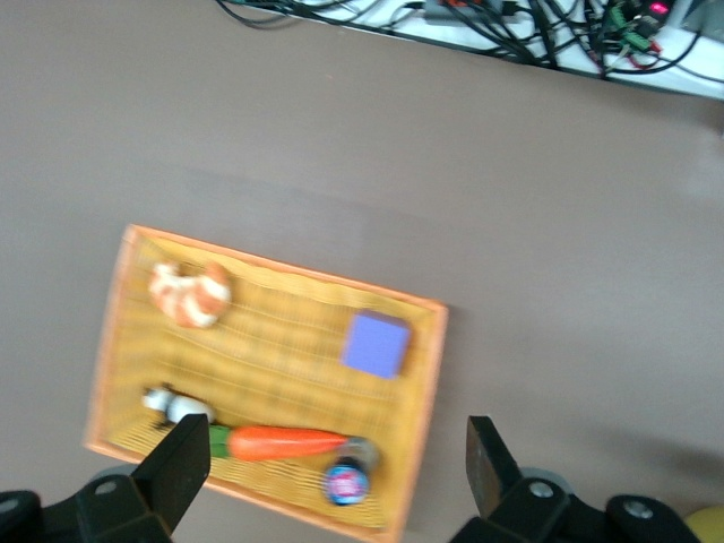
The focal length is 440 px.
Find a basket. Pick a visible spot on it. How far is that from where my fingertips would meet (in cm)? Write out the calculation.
Where the fingertips would meet: at (338, 442), depth ≈ 16.4 cm
Basket: at (267, 367), depth ≈ 57.0 cm
Forward = object depth − fingertip depth = 57.0 − 16.4 = 40.6 cm
Right of the fingertips ≈ -11.7 cm
Down from the fingertips ≈ 5.6 cm
Distance = √(forward² + right² + down²) = √(40.6² + (-11.7)² + 5.6²) = 42.6 cm
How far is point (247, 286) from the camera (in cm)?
57.4
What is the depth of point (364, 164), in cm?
55.9
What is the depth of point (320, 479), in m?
0.547
